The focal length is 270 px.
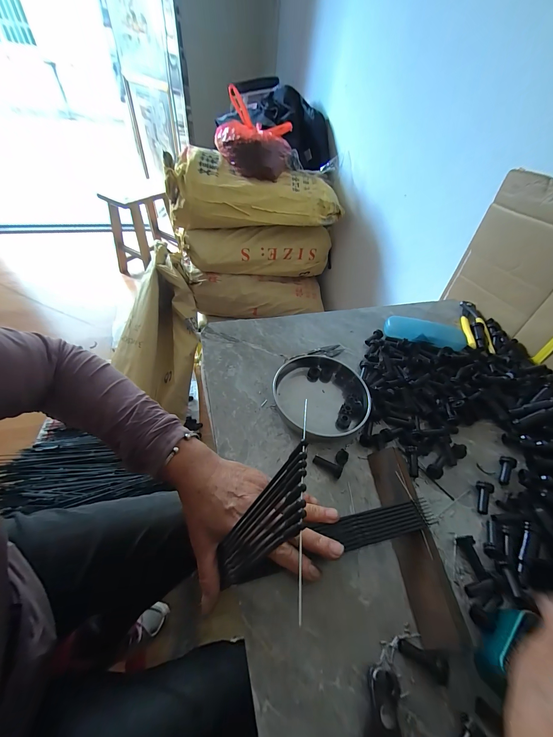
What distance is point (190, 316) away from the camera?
45.04 inches

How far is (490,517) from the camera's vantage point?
328mm

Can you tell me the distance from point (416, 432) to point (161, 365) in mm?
1016

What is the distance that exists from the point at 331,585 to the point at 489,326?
1.942 feet

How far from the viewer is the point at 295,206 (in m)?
1.004

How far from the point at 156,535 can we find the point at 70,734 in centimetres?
20.8

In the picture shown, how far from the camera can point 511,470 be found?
0.364 metres

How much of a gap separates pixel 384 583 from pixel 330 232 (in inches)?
48.65

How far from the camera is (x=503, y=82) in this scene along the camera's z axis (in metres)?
0.998

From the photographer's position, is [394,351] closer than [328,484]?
No

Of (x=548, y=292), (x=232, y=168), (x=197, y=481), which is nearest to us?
(x=197, y=481)

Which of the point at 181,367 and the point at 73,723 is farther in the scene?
the point at 181,367

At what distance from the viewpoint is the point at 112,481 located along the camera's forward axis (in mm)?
899

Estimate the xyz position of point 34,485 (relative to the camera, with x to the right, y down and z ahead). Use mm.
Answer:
(-777, 377, 872)

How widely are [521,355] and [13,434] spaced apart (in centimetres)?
182.7

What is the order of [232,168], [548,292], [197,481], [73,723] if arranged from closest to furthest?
[197,481], [73,723], [548,292], [232,168]

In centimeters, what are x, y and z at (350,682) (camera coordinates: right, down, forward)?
(6.2, 26.6, 23.0)

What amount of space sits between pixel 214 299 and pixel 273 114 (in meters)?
0.874

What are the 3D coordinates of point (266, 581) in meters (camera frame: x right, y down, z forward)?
(-0.010, 0.212, 0.270)

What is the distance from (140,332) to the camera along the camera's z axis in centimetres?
105.5

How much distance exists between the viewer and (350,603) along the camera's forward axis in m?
0.265

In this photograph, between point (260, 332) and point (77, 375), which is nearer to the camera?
point (77, 375)

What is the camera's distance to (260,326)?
52.2 centimetres
